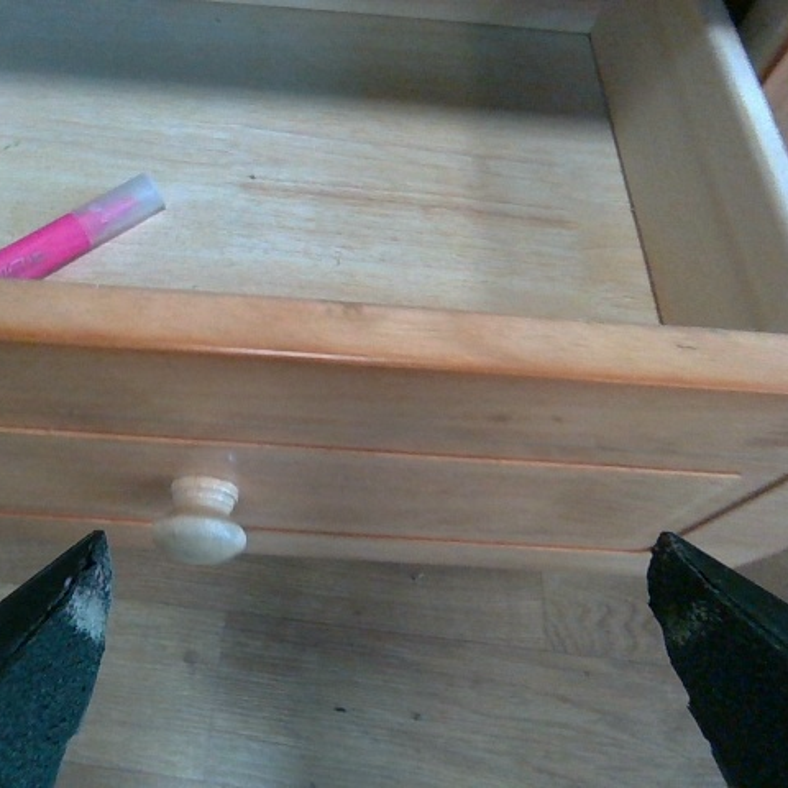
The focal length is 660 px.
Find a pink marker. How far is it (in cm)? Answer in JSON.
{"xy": [61, 242], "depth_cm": 24.5}
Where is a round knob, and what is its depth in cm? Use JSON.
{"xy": [196, 534], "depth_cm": 15.9}
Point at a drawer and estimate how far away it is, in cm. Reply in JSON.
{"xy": [485, 271], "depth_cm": 26.1}
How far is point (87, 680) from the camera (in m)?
0.090
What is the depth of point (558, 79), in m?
0.316
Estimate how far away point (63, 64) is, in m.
0.303
